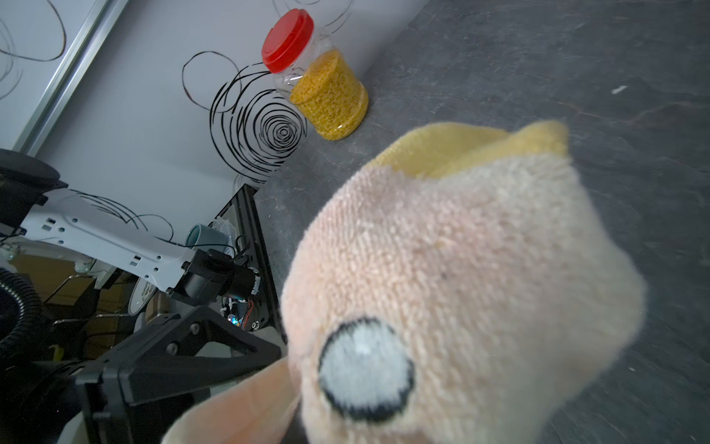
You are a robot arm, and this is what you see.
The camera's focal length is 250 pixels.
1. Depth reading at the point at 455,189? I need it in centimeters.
6.1
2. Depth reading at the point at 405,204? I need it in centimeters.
6.3
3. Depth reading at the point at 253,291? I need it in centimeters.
51.2
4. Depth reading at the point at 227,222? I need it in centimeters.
69.2
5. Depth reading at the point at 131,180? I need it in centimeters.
60.2
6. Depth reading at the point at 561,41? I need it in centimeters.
35.3
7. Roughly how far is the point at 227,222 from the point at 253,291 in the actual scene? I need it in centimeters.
26.3
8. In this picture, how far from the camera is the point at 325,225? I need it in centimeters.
7.0
